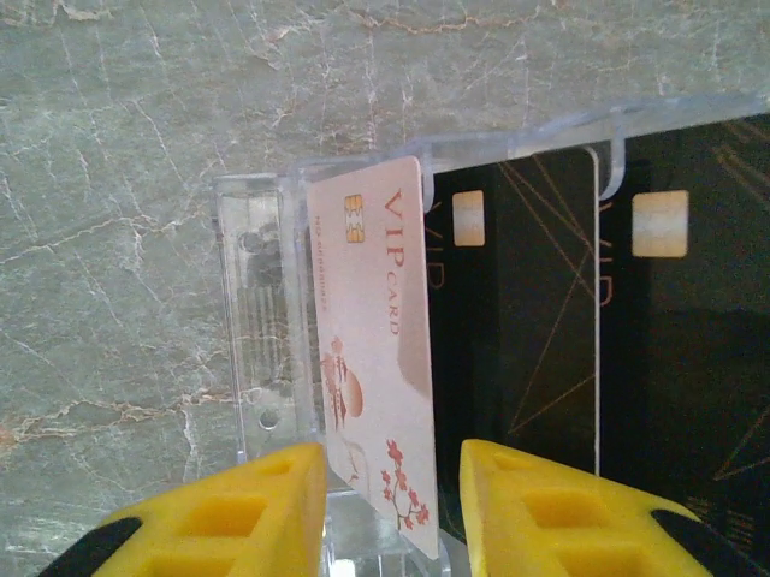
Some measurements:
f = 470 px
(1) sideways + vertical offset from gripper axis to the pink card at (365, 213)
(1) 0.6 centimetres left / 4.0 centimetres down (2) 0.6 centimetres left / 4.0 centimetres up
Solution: (2) 0.6 centimetres left / 4.0 centimetres up
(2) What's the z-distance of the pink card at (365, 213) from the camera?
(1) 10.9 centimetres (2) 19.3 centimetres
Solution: (1) 10.9 centimetres
